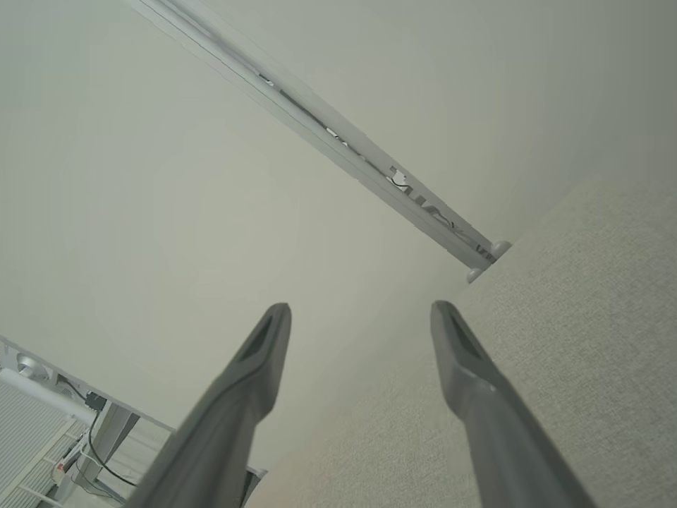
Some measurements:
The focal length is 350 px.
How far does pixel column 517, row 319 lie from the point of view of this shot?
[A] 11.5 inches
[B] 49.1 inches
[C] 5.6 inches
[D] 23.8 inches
A
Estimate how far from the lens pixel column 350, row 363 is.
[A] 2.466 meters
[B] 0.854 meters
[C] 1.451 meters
B
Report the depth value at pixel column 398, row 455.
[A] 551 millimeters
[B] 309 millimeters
B
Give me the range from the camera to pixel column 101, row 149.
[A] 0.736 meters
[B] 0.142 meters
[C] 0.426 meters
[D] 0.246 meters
A
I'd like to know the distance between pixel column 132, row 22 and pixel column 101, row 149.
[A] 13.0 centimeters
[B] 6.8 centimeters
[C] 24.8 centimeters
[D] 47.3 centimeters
C
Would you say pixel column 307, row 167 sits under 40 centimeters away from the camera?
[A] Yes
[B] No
B
